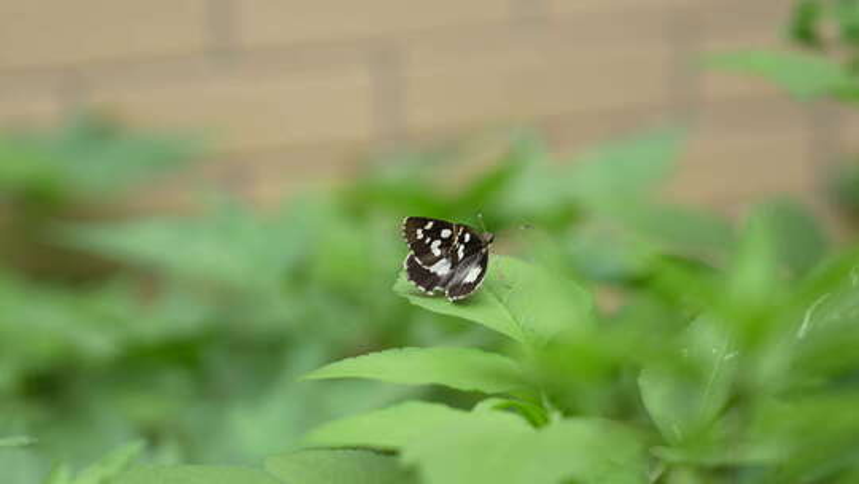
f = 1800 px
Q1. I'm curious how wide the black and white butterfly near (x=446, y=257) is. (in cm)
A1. Somewhere near 2.9 cm.

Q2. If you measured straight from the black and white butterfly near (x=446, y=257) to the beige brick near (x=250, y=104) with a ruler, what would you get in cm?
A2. roughly 97.4 cm

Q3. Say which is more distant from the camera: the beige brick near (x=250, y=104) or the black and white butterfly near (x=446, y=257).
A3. The beige brick is further away.

